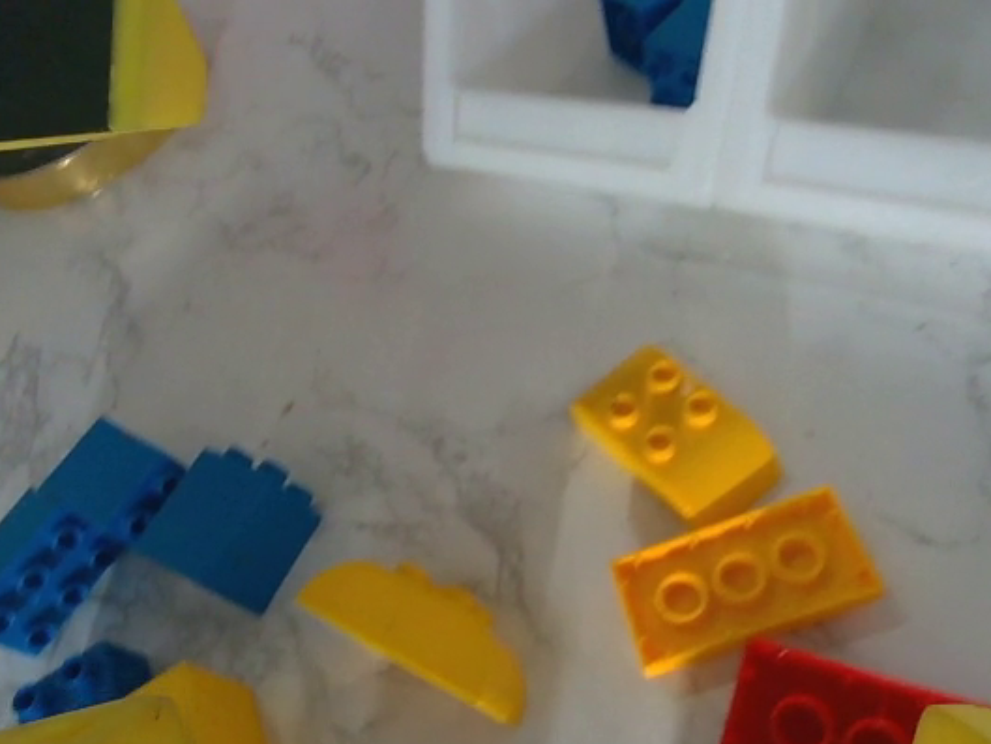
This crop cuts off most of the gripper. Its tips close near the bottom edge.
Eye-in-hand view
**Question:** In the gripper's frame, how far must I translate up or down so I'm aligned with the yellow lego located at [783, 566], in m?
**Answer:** Down by 0.036m

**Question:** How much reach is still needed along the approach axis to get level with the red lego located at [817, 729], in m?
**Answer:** About 0.055m

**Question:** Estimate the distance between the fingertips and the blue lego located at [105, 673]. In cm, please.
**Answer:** About 18.6cm

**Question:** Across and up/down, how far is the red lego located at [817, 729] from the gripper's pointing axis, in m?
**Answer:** Right by 0.060m; down by 0.053m

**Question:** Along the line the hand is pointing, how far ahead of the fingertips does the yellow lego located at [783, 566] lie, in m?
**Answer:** About 0.095m

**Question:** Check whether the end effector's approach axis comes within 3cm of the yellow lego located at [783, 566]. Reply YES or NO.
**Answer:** NO

